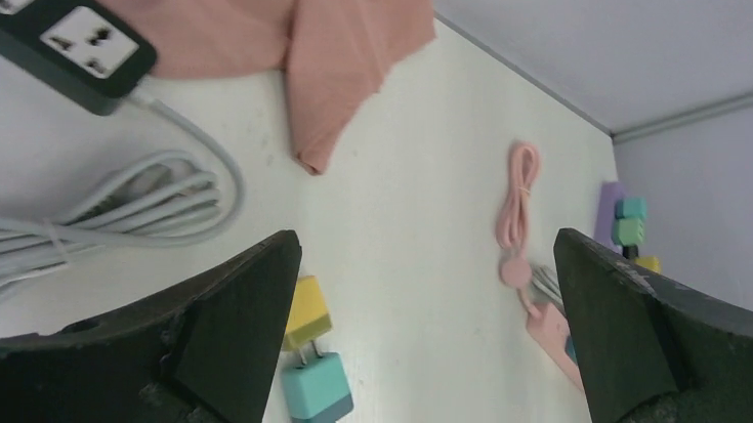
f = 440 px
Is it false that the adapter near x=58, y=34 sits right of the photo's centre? Yes
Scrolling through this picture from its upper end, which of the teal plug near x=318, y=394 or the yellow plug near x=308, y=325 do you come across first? The yellow plug
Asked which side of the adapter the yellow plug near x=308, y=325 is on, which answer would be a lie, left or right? Left
